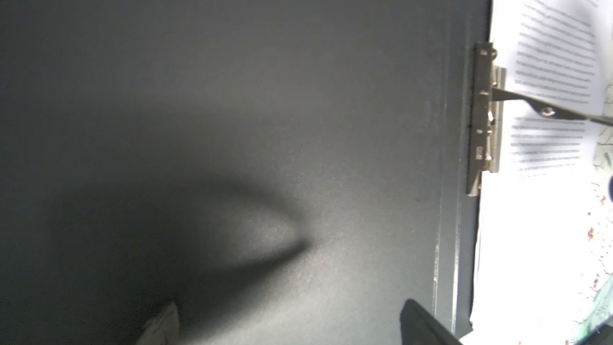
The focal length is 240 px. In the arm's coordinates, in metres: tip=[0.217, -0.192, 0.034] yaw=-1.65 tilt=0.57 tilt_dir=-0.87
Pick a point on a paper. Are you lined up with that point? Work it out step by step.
Paper: at (553, 3)
Going straight down, the gripper lands at: (269, 292)
Offset right in the image: about 0.255 m
Offset up in the image: about 0.180 m
Image right, in the arm's axes = (cos(yaw), sin(yaw)) = (cos(-1.65), sin(-1.65)) = (-0.079, -0.997)
Image up, in the arm's axes = (-sin(yaw), cos(yaw)) = (0.997, -0.079)
Move = offset right * image right + offset up * image up = 0.255 * (-0.079, -0.997) + 0.180 * (0.997, -0.079) = (0.159, -0.268) m
Goal = tip + move = (0.217, -0.192) + (0.159, -0.268) = (0.376, -0.460) m
Distance to move = sqrt(0.159^2 + (-0.268)^2) = 0.312 m
Lined up (within 0.02 m)? 0.312 >= 0.02, so no
